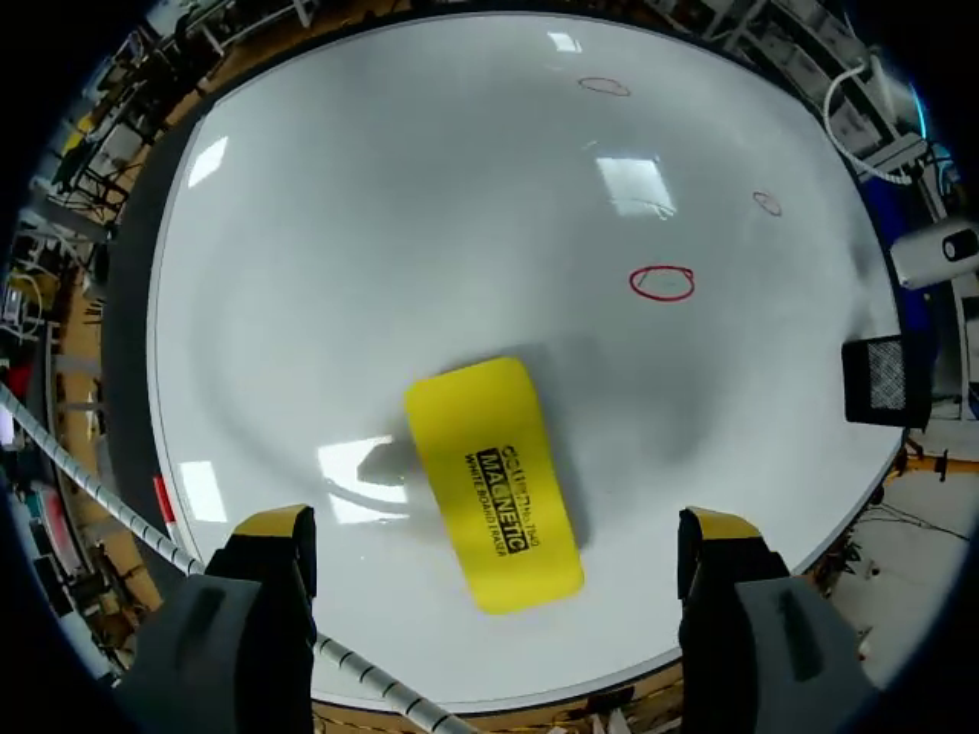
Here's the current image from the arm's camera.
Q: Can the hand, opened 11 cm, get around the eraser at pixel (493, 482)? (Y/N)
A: Y
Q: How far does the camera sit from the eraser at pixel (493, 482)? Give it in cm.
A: 11.6 cm
